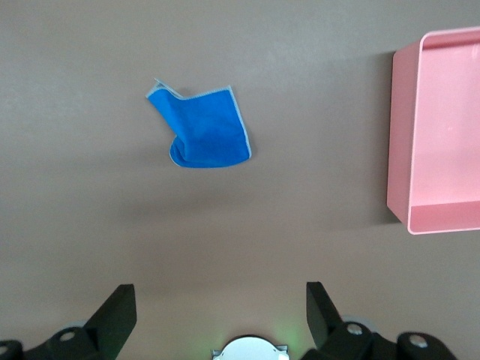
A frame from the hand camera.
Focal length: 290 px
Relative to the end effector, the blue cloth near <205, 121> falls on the left.
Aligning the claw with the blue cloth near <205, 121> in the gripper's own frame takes 2 inches to the left and 5 inches up.
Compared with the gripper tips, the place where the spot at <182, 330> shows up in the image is lower.
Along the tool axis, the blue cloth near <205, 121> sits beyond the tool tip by 16 inches.
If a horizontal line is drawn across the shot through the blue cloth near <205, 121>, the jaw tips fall below it.
